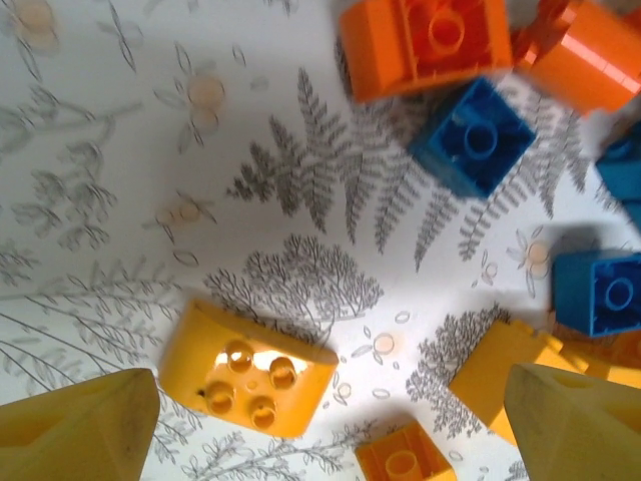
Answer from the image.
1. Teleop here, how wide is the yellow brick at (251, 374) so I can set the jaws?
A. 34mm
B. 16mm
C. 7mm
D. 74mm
A
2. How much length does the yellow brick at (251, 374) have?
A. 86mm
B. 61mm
B
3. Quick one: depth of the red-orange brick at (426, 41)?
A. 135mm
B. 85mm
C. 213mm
A
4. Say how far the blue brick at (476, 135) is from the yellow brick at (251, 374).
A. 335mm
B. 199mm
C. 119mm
C
